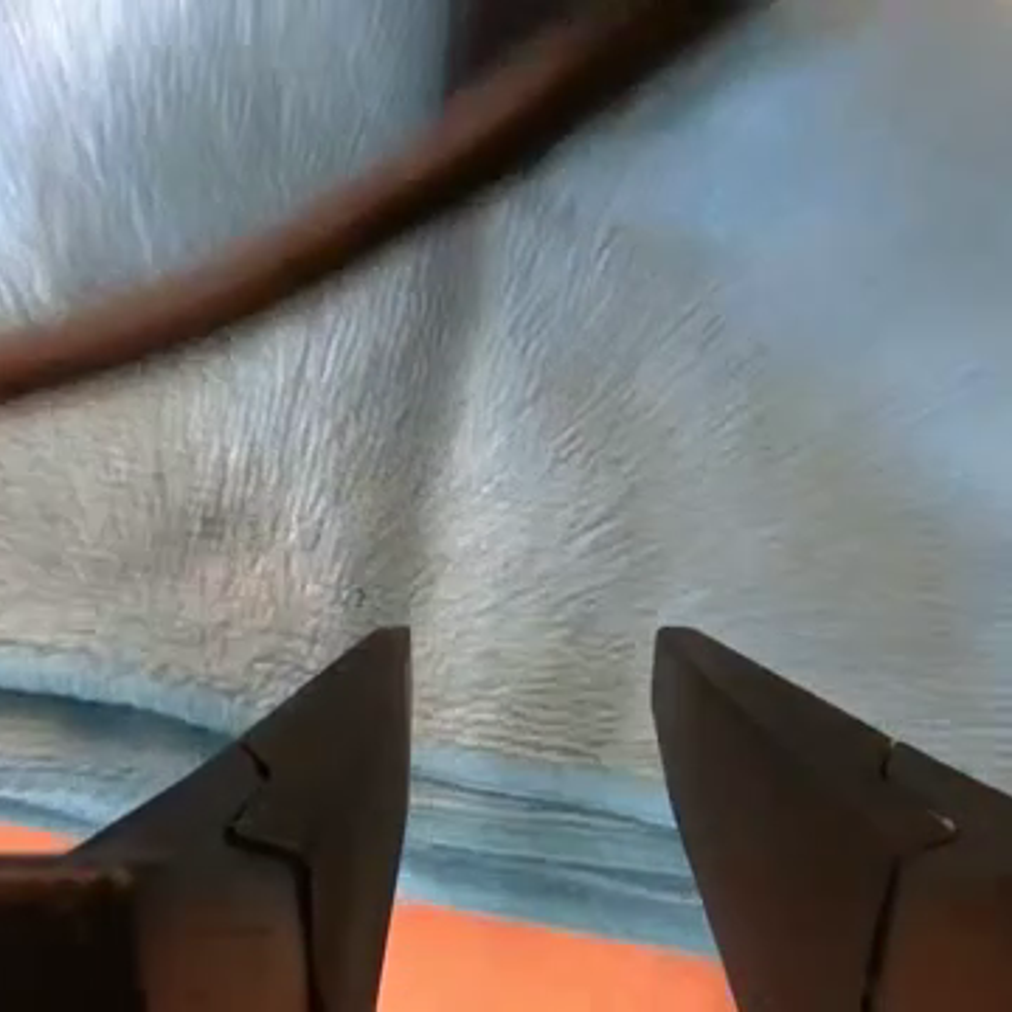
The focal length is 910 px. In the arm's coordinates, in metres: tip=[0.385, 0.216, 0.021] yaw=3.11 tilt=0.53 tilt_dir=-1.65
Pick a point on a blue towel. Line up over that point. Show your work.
Blue towel: at (726, 394)
Going straight down, the gripper lands at: (531, 673)
Error right in the picture ≈ 0.029 m
Error up in the picture ≈ 0.039 m
Picture right, in the arm's axes = (cos(yaw), sin(yaw)) = (cos(3.11), sin(3.11)) = (-1.000, 0.032)
Picture up, in the arm's axes = (-sin(yaw), cos(yaw)) = (-0.032, -1.000)
Move = error right · picture right + error up · picture up = 0.029 · (-1.000, 0.032) + 0.039 · (-0.032, -1.000) = (-0.030, -0.038) m
New position = tip + move = (0.385, 0.216) + (-0.030, -0.038) = (0.355, 0.178) m
Length of the move = √((-0.030)² + (-0.038)²) = 0.048 m
Lined up to begin with (within 0.02 m)? 0.048 ≥ 0.02, so no
